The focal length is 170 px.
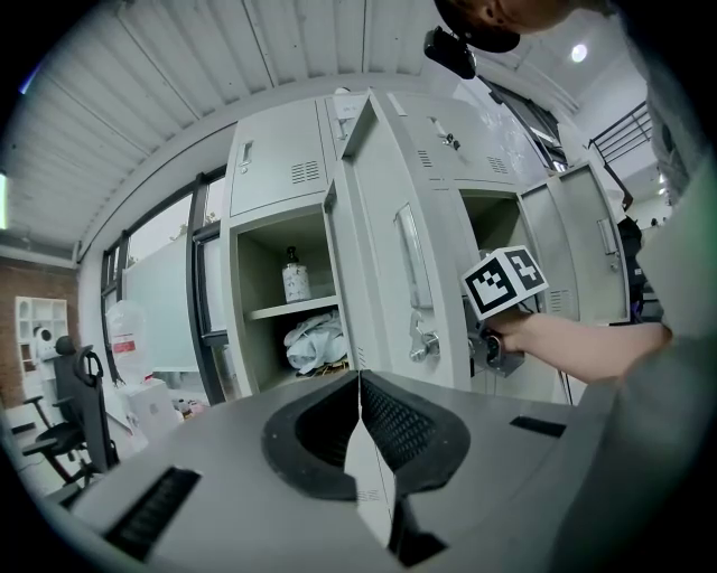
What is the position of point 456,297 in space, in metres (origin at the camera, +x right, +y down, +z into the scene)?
(0.067, 0.007, 0.105)

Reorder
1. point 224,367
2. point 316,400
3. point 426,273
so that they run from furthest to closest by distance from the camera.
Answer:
point 224,367
point 426,273
point 316,400

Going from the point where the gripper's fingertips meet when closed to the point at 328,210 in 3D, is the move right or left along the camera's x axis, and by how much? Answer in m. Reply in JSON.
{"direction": "left", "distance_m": 0.072}

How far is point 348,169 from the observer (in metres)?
0.22

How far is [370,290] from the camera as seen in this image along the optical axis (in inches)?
8.37

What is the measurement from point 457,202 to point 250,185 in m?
0.53

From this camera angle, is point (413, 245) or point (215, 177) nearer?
point (413, 245)

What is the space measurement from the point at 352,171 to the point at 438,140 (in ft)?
1.28

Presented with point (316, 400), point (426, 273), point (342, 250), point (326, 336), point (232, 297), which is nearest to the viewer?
point (316, 400)

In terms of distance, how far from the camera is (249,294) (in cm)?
40.5

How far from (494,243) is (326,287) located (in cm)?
70.0

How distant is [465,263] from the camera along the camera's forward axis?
347 mm

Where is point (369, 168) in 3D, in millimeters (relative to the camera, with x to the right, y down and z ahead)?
(14, -148, 183)

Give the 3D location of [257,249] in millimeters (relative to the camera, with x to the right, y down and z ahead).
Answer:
(-316, -121, 476)

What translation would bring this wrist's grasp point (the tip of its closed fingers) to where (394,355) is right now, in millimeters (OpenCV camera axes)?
(36, 28, 82)

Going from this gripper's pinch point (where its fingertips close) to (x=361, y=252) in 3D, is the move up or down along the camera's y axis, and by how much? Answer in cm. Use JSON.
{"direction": "up", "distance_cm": 9.9}

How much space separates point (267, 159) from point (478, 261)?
61.0 cm

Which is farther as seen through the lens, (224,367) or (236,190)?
(224,367)

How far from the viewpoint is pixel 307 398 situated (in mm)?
66

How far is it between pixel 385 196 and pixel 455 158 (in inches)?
16.91

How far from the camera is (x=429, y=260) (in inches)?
4.35

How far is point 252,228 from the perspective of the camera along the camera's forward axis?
374 millimetres

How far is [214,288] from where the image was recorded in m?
1.08

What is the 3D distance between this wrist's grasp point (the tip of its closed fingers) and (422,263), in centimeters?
8.3

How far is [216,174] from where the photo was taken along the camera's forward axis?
45.70 inches

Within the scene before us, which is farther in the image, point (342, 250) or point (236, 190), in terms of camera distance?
point (236, 190)

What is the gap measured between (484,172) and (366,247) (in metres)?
0.49
